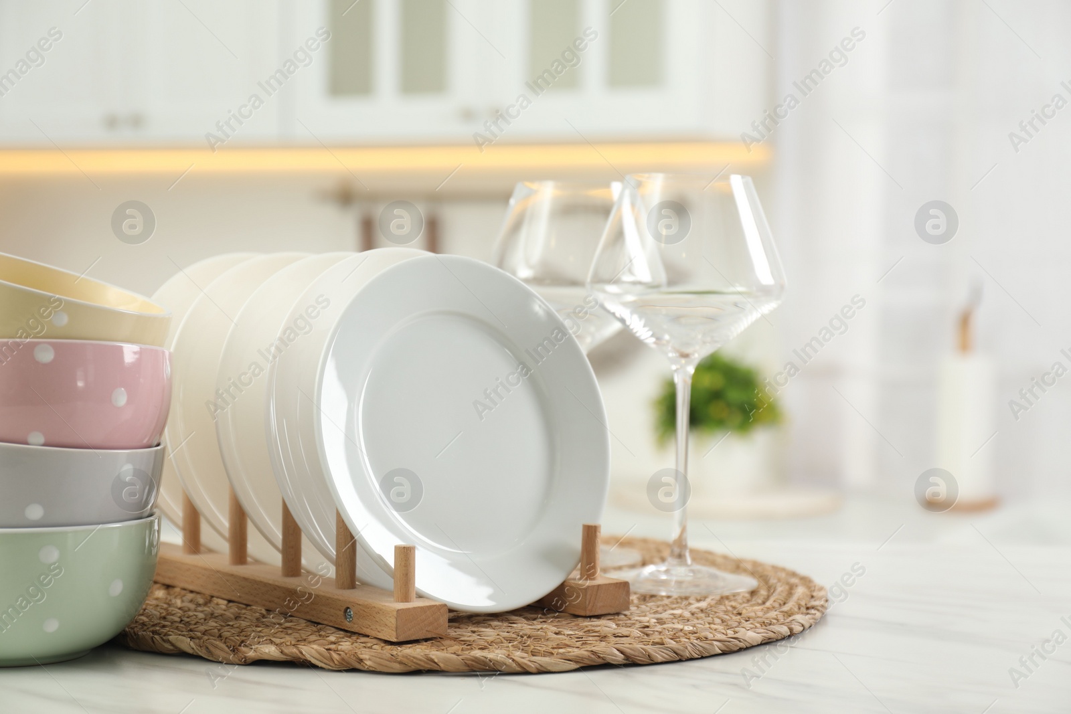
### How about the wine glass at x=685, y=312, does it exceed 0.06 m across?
yes

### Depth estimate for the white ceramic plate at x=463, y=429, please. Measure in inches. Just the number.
32.9

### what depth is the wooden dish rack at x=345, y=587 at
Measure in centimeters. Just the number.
79.1

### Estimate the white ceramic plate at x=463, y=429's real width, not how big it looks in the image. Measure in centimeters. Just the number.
19.3

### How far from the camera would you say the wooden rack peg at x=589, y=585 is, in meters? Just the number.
0.820

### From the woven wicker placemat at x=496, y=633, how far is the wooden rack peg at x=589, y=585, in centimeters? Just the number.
6.6

